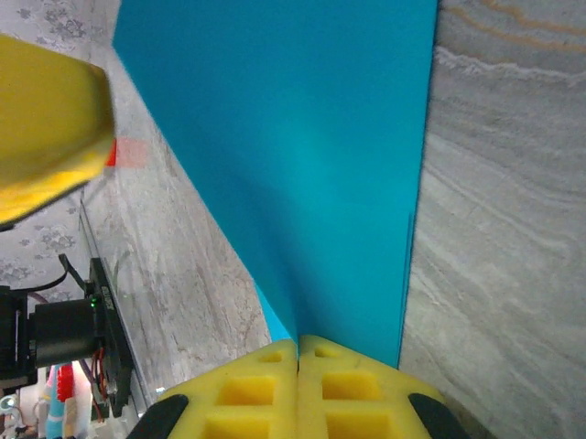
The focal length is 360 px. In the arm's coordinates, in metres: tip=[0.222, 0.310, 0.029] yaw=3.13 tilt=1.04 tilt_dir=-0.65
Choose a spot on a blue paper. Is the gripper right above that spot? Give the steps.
Blue paper: pixel (334, 100)
Spot straight below the gripper: (337, 346)
Error right in the image ≈ 0.009 m
Error up in the image ≈ 0.068 m
Image right, in the arm's axes = (cos(yaw), sin(yaw)) = (cos(3.13), sin(3.13)) = (-1.000, 0.012)
Image up, in the arm's axes = (-sin(yaw), cos(yaw)) = (-0.012, -1.000)
Move = error right * image right + error up * image up = 0.009 * (-1.000, 0.012) + 0.068 * (-0.012, -1.000) = (-0.010, -0.068) m
New position = tip + move = (0.222, 0.310) + (-0.010, -0.068) = (0.212, 0.242) m
Length of the move = sqrt((-0.010)^2 + (-0.068)^2) = 0.069 m
Lined up (within 0.02 m)? 0.069 >= 0.02, so no
